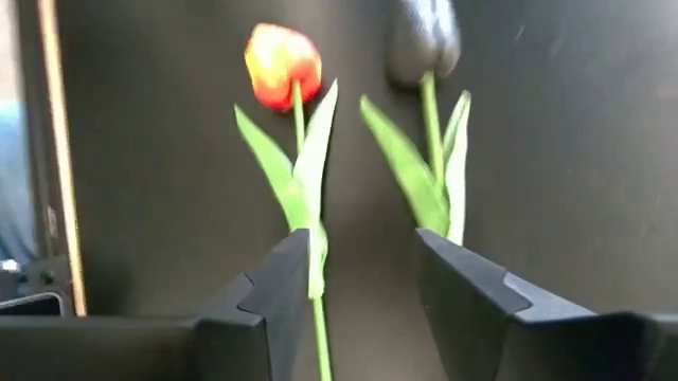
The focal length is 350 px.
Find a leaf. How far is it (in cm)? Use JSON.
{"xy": [410, 169], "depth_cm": 16.8}
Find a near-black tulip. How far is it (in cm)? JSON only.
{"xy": [425, 40], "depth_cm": 15.3}
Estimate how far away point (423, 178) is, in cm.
16.5
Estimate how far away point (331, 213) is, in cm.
18.1
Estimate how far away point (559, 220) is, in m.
0.17
